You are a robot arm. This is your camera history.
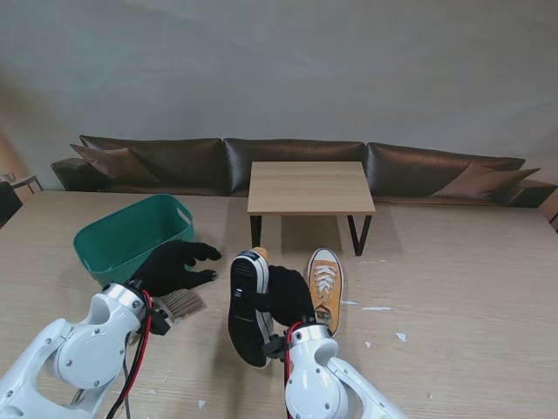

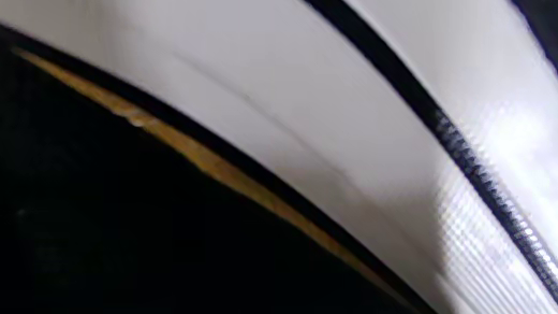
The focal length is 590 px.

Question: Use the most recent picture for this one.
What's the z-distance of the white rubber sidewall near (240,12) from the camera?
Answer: 62 millimetres.

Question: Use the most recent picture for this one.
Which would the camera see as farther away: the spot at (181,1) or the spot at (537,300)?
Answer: The spot at (537,300).

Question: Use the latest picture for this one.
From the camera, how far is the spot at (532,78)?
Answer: 74 millimetres.

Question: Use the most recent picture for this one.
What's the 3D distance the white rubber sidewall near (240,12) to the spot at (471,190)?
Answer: 40 millimetres.

